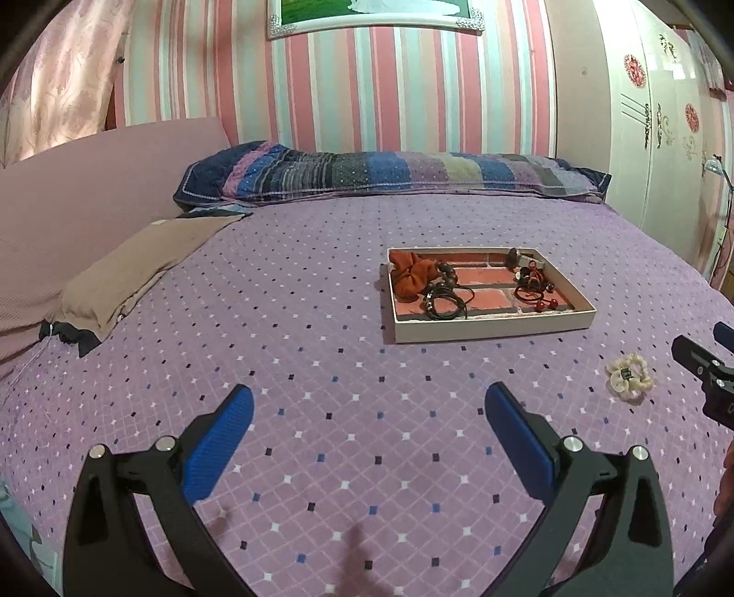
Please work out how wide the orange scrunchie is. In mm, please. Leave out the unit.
78
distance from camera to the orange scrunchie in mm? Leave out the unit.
452
